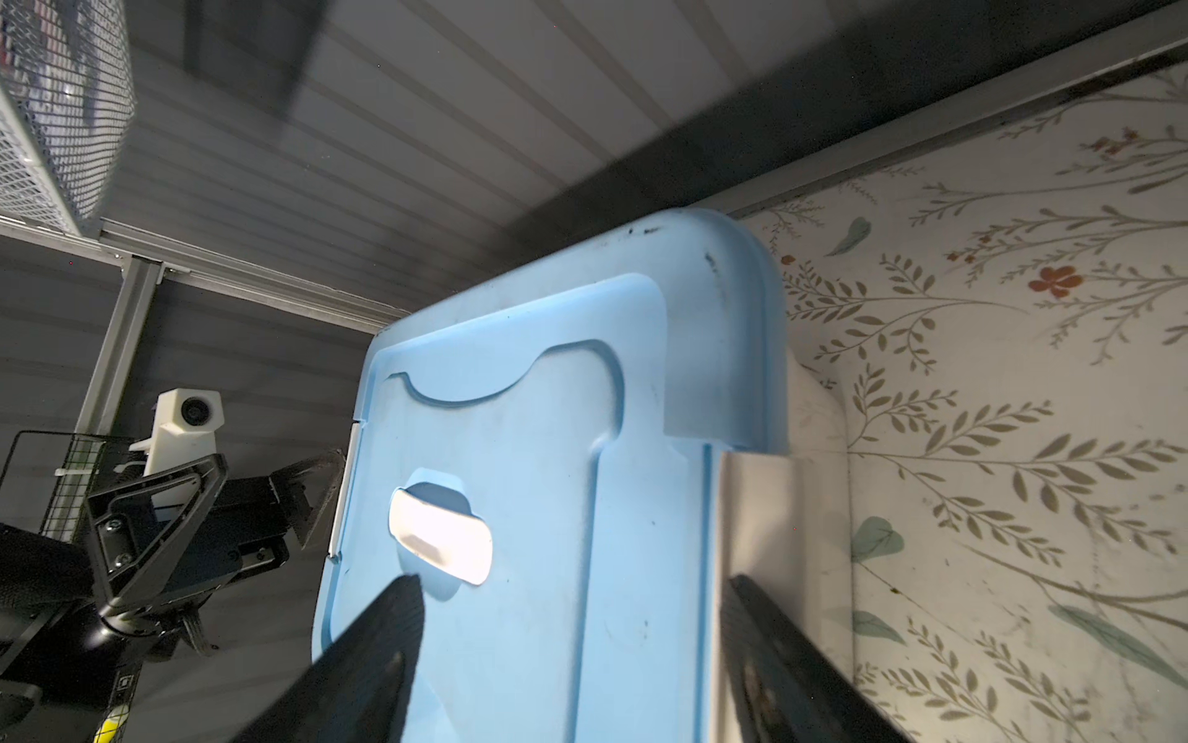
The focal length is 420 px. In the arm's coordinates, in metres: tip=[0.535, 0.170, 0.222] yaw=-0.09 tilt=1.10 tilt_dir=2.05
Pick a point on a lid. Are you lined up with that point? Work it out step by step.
Lid: at (527, 397)
Going straight down, the gripper lands at: (641, 589)
Gap right in the picture ≈ -0.055 m
Gap up in the picture ≈ 0.062 m
Picture right, in the arm's axes = (cos(yaw), sin(yaw)) = (cos(-0.09), sin(-0.09)) = (0.996, -0.090)
Picture up, in the arm's axes = (-sin(yaw), cos(yaw)) = (0.090, 0.996)
Move = gap right · picture right + gap up · picture up = -0.055 · (0.996, -0.090) + 0.062 · (0.090, 0.996) = (-0.049, 0.067) m
Goal = tip + move = (0.535, 0.170) + (-0.049, 0.067) = (0.486, 0.237) m
Length of the move = √((-0.049)² + 0.067²) = 0.083 m
Lined up (within 0.02 m)? 0.083 ≥ 0.02, so no
